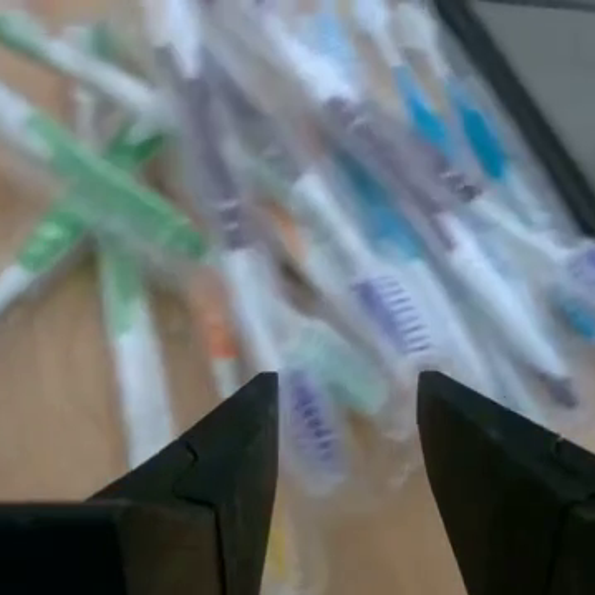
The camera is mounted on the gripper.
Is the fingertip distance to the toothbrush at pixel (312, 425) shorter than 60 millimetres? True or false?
true
